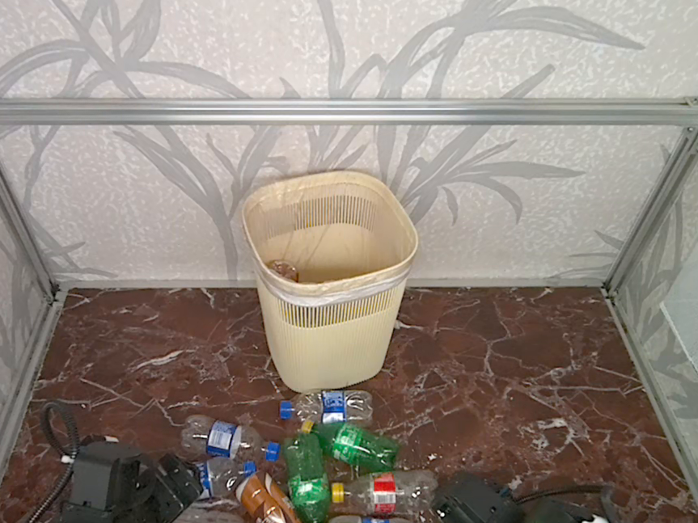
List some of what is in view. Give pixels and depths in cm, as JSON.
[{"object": "small bottle blue cap", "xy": [322, 407], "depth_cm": 100.9}, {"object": "brown Nescafe coffee bottle", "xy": [264, 492], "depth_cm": 88.3}, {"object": "cream ribbed waste bin", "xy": [333, 254], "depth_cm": 110.5}]
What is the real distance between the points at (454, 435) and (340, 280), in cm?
37.5
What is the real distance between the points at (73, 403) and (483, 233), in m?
0.85
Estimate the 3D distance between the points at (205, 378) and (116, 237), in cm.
35.4
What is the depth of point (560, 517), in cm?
60.1
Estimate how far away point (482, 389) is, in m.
1.08
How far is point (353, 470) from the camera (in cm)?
97.2
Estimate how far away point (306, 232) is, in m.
1.06
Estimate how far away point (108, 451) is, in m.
0.62
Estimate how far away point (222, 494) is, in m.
0.92
